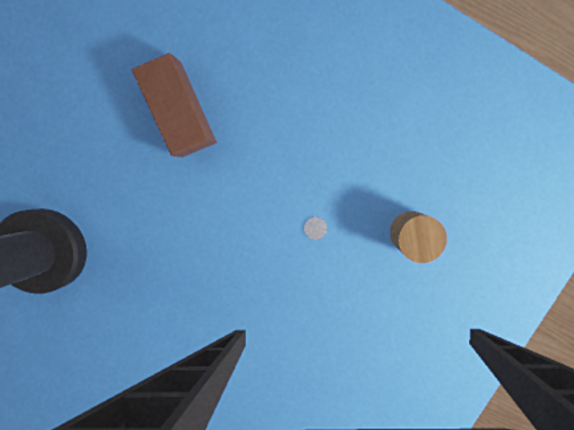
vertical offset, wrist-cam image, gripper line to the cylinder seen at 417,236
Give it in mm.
up 12 mm

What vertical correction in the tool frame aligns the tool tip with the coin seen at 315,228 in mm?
up 16 mm

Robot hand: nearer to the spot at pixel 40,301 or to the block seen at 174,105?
the block seen at 174,105

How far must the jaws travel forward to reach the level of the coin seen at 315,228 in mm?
~295 mm

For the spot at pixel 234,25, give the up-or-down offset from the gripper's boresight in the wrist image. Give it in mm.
up 225 mm

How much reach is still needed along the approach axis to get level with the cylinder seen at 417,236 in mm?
~244 mm

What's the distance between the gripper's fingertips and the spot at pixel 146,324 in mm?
~380 mm

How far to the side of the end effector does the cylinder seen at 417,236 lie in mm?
right 74 mm

